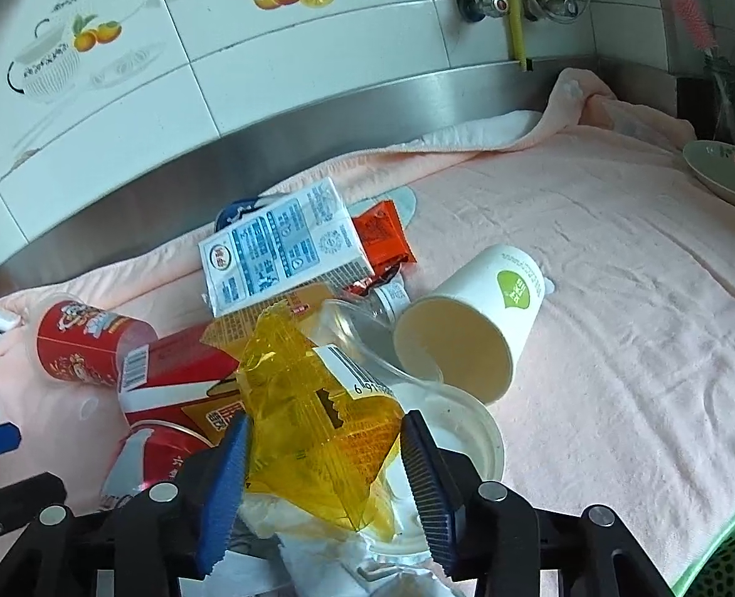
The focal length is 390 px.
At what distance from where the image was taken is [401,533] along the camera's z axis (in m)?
0.140

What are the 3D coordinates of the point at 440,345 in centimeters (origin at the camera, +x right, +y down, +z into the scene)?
(3.7, 2.3, 19.1)

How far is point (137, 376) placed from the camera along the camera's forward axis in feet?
0.614

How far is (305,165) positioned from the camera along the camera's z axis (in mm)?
458

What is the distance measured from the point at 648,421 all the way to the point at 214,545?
8.45 inches

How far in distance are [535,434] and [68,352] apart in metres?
0.338

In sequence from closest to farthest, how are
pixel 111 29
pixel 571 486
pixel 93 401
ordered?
pixel 571 486, pixel 93 401, pixel 111 29

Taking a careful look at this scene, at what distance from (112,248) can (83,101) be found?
0.205 metres

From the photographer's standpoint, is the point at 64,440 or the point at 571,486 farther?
the point at 64,440

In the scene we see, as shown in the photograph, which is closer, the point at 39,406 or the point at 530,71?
the point at 39,406

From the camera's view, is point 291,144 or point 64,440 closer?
point 64,440

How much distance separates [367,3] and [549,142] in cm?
29.8

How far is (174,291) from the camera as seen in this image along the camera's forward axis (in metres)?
0.376

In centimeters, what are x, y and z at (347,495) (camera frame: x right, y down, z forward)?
(-0.5, 6.2, 11.1)

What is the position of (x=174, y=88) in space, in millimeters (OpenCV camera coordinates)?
(-223, -260, 373)

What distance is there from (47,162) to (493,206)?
0.542 meters

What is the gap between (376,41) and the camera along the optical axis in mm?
417

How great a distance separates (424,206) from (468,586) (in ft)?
1.124

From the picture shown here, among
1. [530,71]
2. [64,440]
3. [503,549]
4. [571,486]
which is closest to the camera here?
[503,549]

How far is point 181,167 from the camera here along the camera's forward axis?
1.349 ft

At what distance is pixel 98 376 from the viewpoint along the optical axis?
24.7 centimetres

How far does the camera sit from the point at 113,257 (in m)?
0.437

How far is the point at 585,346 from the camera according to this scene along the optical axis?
215 mm
